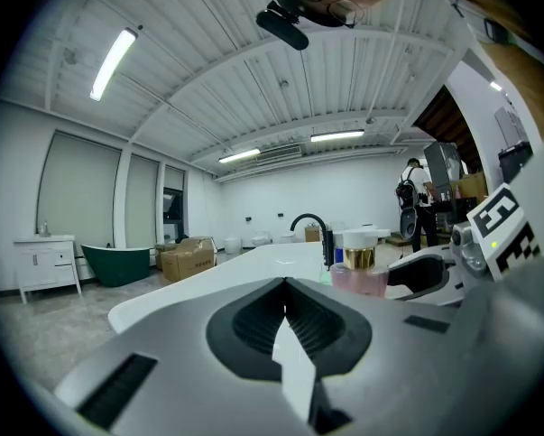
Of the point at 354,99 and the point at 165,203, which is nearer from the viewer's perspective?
the point at 354,99

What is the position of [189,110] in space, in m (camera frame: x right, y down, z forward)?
(-1.444, -1.803, 1.752)

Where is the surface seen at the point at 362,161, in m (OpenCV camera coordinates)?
(2.528, -1.596, 3.192)

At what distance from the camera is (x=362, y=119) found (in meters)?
1.933

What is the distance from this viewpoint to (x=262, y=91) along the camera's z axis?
161.7cm

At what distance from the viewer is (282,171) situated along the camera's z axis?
3.922m

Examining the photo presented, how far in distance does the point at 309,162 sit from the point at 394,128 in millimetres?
2407

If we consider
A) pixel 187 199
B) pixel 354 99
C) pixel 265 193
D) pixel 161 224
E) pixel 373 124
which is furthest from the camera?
pixel 265 193

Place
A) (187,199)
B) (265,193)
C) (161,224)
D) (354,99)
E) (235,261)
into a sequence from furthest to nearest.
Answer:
(265,193), (187,199), (161,224), (354,99), (235,261)

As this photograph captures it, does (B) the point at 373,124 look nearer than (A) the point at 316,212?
Yes

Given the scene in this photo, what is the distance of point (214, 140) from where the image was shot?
8.987ft

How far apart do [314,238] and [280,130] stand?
243.6cm

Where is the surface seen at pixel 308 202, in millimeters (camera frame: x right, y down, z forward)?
(1031, -428, 3692)

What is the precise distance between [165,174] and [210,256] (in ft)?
8.185

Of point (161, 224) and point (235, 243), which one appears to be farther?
point (235, 243)

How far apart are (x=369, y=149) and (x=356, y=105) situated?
1481mm

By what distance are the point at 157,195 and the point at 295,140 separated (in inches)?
139.76

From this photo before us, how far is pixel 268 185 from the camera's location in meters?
4.070

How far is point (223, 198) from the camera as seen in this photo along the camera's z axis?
4.590 metres

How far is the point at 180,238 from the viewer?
8.771 feet

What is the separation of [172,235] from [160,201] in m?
0.944

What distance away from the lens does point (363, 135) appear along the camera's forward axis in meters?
2.635

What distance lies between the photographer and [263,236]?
3769mm
